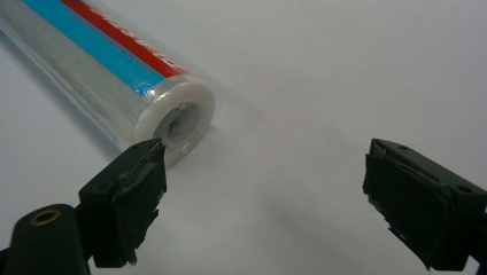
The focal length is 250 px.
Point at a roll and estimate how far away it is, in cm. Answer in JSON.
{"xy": [144, 100], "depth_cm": 12.4}
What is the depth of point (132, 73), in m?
0.132
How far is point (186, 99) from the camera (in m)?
0.136
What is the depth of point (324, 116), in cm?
18.1
